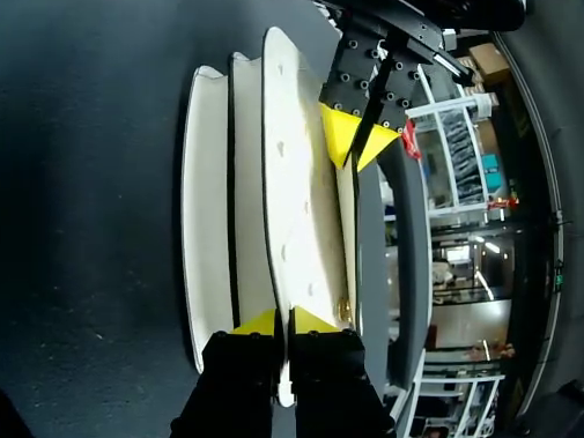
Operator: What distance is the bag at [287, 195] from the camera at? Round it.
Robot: 11 centimeters
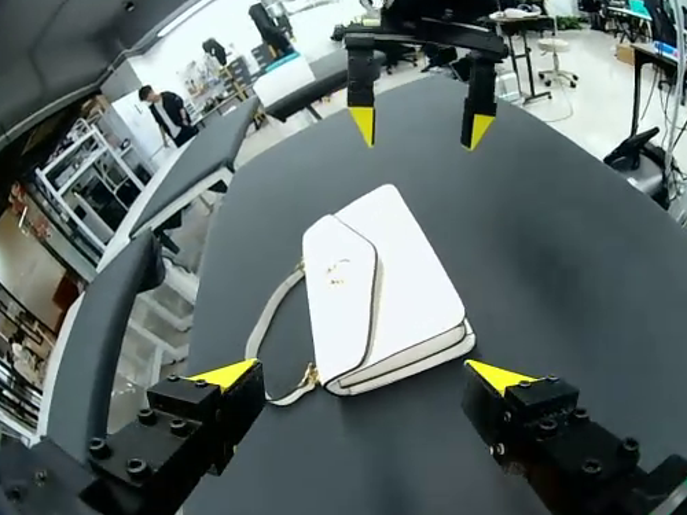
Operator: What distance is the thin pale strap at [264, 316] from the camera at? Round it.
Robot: 36 centimeters
